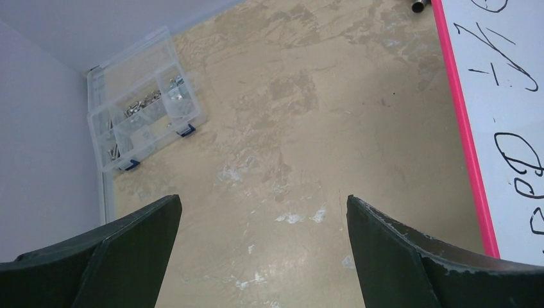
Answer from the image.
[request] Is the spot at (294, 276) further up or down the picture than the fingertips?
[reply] down
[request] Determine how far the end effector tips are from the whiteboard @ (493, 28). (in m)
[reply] 0.278 m
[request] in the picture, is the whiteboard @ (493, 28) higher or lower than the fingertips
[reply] higher
